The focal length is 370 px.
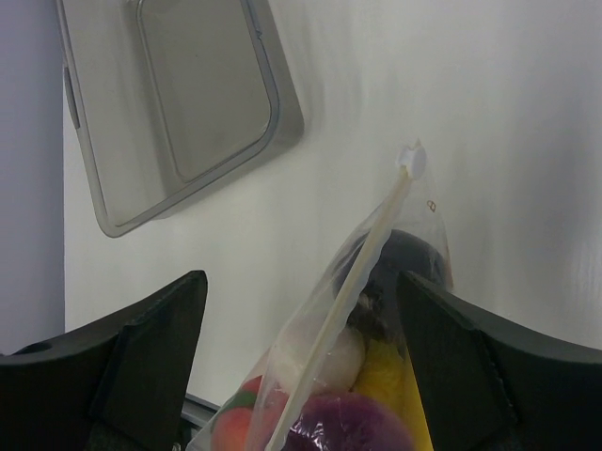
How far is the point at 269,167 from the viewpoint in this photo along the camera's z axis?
0.422 metres

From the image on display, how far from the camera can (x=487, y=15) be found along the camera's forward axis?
0.974ft

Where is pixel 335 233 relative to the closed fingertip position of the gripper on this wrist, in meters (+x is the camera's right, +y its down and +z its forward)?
(0.033, -0.015, 0.229)

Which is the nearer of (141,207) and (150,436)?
(150,436)

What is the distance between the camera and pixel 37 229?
69.3cm

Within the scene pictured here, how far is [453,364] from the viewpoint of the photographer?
92 millimetres

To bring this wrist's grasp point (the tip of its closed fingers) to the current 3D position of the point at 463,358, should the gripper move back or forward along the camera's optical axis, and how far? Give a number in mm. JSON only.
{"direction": "back", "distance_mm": 63}

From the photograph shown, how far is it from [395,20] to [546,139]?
17.1cm

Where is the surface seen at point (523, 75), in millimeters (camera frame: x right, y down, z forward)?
(171, -120, 284)

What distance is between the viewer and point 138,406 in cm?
8.7

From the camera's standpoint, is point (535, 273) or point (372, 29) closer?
point (535, 273)

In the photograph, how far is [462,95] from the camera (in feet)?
1.014

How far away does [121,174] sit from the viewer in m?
0.493

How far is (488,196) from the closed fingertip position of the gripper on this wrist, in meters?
0.220

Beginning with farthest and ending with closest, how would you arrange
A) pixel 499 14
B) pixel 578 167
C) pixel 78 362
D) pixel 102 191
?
pixel 102 191 → pixel 499 14 → pixel 578 167 → pixel 78 362

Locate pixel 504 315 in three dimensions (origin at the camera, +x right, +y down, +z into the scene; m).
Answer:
(0.162, 0.070, 0.296)

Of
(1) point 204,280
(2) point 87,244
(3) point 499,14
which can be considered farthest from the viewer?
(2) point 87,244

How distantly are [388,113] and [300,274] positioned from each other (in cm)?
18.8

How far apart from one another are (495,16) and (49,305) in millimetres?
844

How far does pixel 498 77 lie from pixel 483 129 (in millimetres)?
42

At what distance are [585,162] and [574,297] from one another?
0.100 m

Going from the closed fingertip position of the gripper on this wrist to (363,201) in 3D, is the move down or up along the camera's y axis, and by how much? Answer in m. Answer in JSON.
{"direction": "up", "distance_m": 0.047}

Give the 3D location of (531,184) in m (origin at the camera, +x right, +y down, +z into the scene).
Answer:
(0.177, -0.035, 0.284)

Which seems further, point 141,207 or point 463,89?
point 141,207

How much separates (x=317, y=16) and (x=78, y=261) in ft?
1.917

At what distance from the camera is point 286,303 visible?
415mm

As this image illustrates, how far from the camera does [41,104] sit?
0.695m
